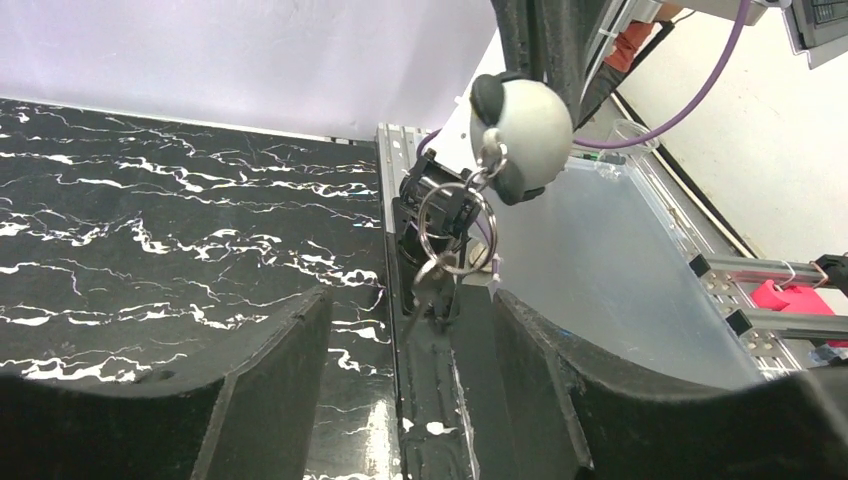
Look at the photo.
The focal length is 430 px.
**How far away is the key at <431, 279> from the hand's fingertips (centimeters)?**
39.2 cm.

